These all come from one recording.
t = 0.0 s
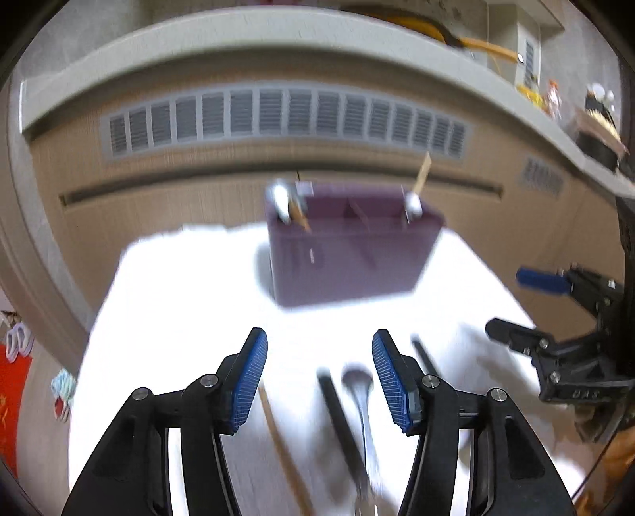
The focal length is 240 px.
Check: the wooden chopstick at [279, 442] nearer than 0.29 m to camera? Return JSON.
{"result": true}
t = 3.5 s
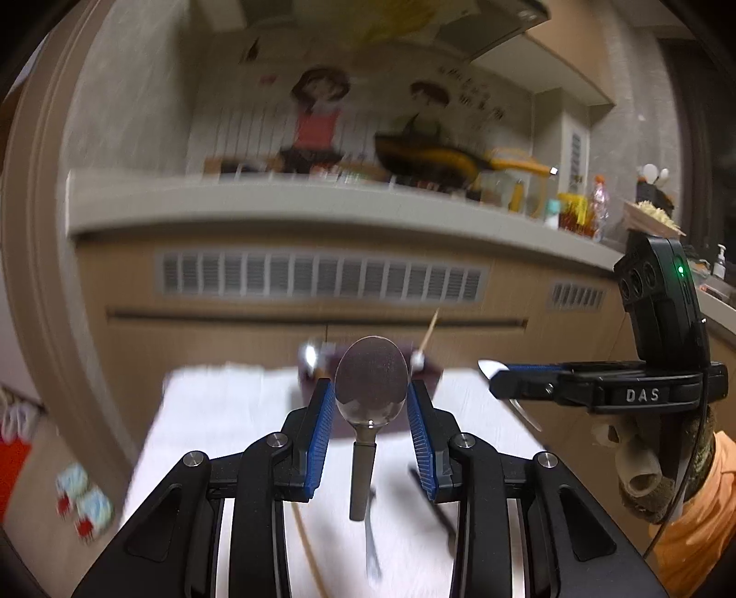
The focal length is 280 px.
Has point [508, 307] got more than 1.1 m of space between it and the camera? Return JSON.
{"result": false}
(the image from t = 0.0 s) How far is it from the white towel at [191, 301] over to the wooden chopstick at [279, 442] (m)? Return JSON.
{"result_m": 0.179}
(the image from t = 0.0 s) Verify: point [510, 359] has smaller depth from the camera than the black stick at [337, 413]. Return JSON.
{"result": false}
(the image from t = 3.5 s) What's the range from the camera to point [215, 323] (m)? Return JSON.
{"result_m": 0.431}
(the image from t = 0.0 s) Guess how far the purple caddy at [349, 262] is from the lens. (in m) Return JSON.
{"result_m": 0.229}
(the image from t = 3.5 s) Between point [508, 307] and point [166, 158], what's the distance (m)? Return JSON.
{"result_m": 1.008}
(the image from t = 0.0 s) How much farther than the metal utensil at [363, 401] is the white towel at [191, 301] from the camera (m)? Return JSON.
{"result_m": 0.064}
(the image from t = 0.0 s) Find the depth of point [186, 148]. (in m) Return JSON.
{"result_m": 0.264}
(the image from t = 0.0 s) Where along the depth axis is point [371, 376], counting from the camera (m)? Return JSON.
{"result_m": 0.206}
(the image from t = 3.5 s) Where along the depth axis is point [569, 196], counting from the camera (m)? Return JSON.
{"result_m": 0.750}
